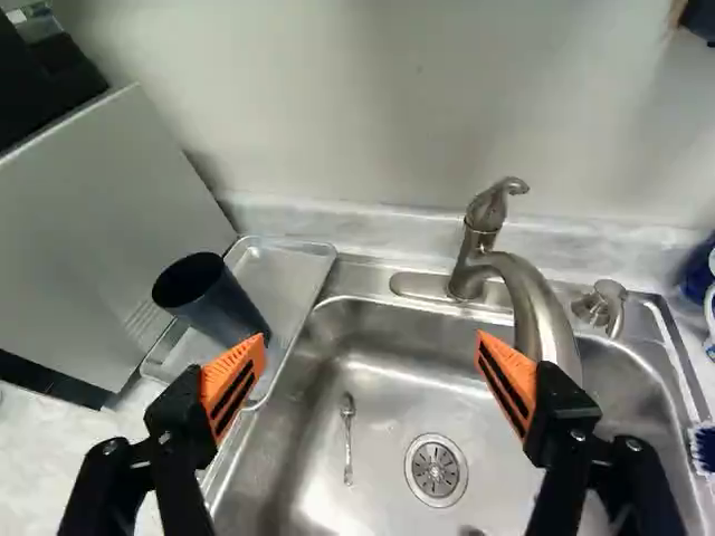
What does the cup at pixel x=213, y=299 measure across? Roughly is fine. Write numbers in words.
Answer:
Three inches.
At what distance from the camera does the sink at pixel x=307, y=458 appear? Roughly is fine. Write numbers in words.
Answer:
Twenty inches.
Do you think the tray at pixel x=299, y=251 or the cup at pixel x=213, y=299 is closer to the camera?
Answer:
The cup.
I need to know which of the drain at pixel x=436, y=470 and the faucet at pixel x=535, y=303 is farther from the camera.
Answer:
The drain.
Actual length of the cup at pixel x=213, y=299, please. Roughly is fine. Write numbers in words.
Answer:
Seven inches.
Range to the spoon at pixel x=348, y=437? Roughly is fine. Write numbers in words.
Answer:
Twenty-one inches.
